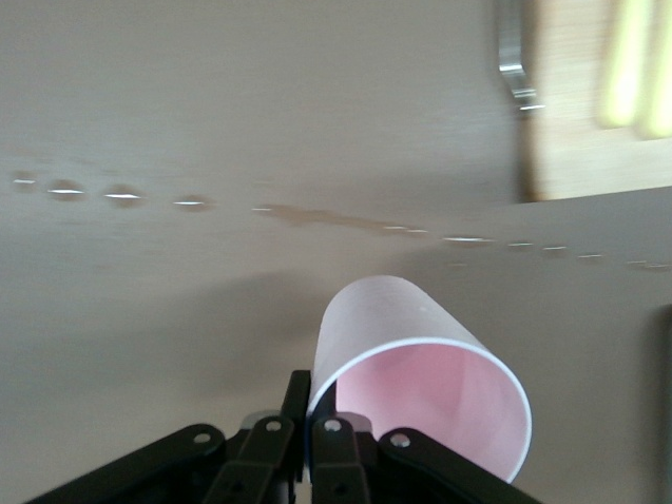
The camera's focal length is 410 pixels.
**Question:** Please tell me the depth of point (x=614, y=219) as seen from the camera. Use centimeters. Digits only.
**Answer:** 31.1

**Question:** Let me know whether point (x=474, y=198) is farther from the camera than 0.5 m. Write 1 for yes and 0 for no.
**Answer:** 0

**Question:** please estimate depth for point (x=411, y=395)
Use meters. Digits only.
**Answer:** 0.193

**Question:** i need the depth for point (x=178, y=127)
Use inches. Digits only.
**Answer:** 10.6

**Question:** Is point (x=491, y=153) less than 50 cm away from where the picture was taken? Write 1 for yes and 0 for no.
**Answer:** 1

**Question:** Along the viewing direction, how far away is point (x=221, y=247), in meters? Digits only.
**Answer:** 0.286

